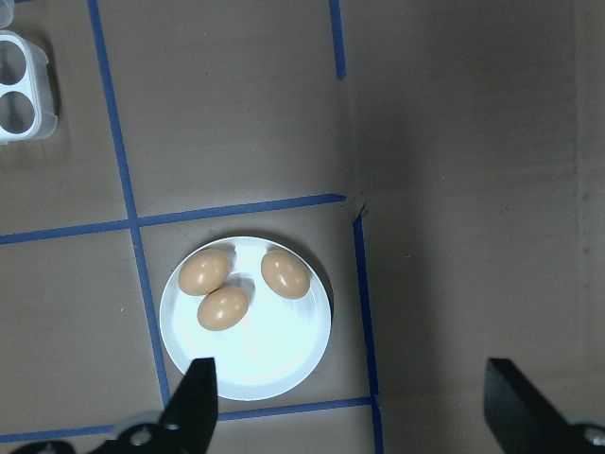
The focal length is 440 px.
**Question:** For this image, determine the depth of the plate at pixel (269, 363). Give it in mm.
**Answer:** approx. 490 mm

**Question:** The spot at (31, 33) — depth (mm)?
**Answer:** approx. 439 mm

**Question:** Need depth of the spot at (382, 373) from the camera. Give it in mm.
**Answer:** approx. 494 mm

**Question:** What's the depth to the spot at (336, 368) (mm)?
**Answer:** approx. 494 mm

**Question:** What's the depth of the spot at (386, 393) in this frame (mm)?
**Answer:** approx. 499 mm

